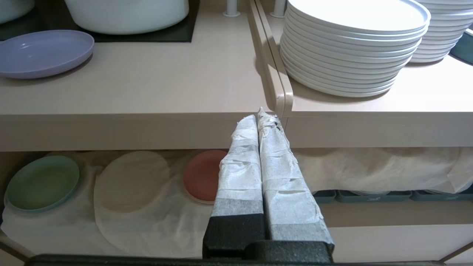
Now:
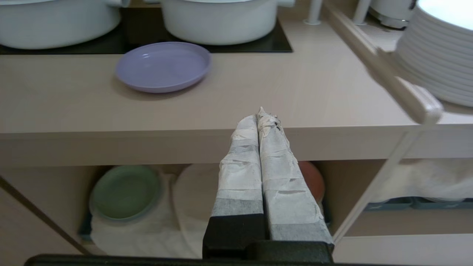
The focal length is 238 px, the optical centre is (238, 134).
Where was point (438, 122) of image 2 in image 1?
[292, 108]
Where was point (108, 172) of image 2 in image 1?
[28, 164]
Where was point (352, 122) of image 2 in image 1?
[204, 109]
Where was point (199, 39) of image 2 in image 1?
[99, 28]
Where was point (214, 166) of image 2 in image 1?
[142, 159]
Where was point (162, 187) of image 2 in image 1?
[85, 179]
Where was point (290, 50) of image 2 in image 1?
[189, 40]
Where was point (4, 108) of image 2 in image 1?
out of view
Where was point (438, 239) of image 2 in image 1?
[360, 232]
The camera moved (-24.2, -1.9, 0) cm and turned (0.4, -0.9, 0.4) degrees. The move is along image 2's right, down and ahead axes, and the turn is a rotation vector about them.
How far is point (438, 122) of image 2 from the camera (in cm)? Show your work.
Same point in image 1: (292, 108)
Lens distortion: small
With the camera's turn undone = (292, 108) rotated by (-0.4, 0.9, -0.4) degrees = (296, 109)
Disparity in x = 296 − 438 = -142 px
Pixels from centre = 296 − 238 = 58 px
Depth = (focal length × move right − pixels from centre × move ahead) ÷ disparity = (238 × (-24.2) − 58 × 0) ÷ (-142) = (-5759.6 − 0) ÷ (-142) = -5759.6 ÷ (-142) = 40.6 cm
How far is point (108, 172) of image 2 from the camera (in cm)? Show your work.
Same point in image 1: (28, 164)
Lens distortion: small
With the camera's turn undone = (28, 164) rotated by (-0.4, 0.9, -0.4) degrees = (35, 167)
Disparity in x = 35 − 108 = -73 px
Pixels from centre = 35 − 238 = -203 px
Depth = (focal length × move right − pixels from centre × move ahead) ÷ disparity = (238 × (-24.2) − (-203) × 0) ÷ (-73) = (-5759.6 − 0) ÷ (-73) = -5759.6 ÷ (-73) = 78.9 cm
